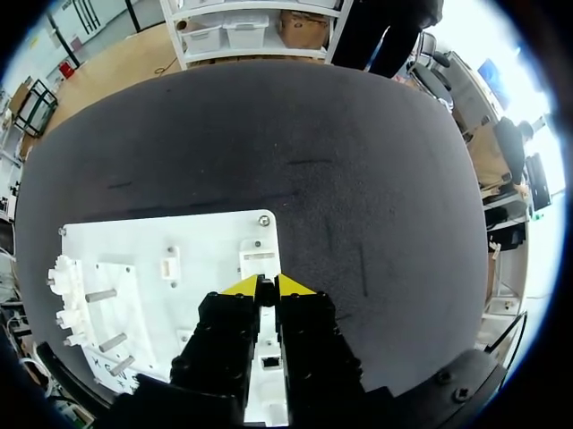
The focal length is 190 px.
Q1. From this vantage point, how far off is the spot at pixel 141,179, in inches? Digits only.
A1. 6.4

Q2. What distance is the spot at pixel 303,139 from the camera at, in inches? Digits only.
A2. 7.4

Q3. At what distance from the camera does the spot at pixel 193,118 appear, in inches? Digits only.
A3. 7.2

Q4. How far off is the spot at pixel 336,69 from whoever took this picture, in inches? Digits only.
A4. 8.9

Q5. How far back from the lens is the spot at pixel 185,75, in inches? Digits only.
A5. 7.8

